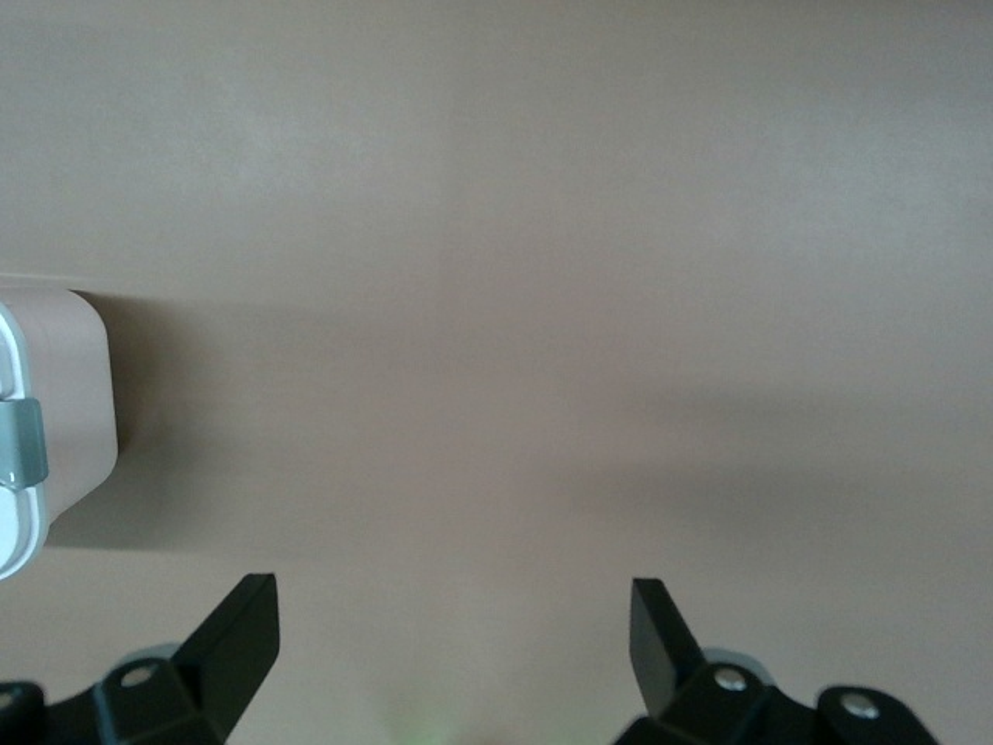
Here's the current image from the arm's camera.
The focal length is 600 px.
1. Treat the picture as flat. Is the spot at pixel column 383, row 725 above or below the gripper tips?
Below
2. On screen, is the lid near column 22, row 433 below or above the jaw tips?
Above
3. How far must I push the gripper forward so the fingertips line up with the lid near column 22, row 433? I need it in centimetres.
26.3 cm
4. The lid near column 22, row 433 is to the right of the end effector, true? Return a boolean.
False
